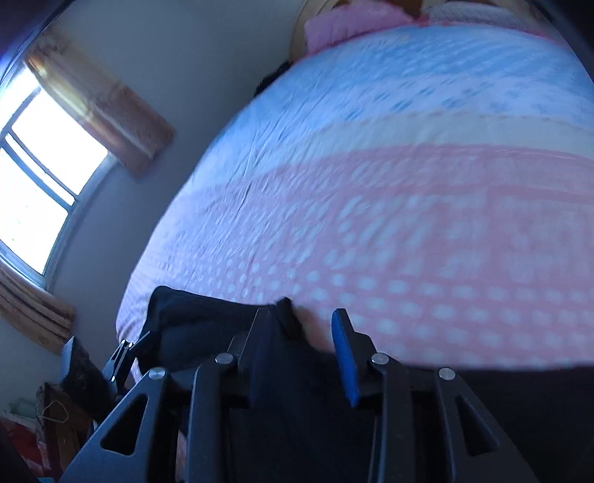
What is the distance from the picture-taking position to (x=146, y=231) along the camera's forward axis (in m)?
1.178

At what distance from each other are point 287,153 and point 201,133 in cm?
138.0

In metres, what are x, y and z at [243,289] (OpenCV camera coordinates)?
(-0.061, 0.038, 0.245)

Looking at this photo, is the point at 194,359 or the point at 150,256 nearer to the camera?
the point at 194,359

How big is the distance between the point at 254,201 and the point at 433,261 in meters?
0.253

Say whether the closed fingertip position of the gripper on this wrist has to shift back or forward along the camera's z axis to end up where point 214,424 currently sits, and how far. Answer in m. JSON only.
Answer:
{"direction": "back", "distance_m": 0.084}

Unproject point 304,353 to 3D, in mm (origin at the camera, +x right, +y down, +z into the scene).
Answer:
(4, 71, 154)

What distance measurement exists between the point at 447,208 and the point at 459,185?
3.0cm

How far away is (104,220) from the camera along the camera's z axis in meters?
0.963

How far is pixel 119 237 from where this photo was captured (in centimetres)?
105.3

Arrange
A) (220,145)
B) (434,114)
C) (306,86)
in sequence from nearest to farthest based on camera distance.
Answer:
(434,114), (306,86), (220,145)

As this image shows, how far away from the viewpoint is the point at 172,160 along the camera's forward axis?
1.219 m

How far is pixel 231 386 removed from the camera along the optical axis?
2.55 inches

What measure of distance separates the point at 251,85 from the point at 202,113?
0.618 metres

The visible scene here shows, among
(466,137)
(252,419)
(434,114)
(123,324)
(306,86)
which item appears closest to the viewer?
(252,419)

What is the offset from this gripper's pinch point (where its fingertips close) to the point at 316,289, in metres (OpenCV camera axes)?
(0.014, -0.006, 0.066)

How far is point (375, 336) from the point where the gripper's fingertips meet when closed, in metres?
0.061

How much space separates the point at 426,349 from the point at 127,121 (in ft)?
5.038

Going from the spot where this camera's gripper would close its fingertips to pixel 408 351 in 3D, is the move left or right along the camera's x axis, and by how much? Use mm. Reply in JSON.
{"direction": "right", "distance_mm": 72}

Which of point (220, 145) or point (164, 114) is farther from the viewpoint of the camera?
point (164, 114)

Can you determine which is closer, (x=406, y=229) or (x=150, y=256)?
(x=406, y=229)

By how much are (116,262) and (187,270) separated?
1.167 metres

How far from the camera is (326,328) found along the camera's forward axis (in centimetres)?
17.2

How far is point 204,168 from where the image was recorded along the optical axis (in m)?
0.579

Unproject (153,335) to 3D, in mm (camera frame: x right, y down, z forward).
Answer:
(-202, 112, 256)

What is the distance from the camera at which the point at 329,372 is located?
136 mm

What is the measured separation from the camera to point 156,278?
40.0 cm
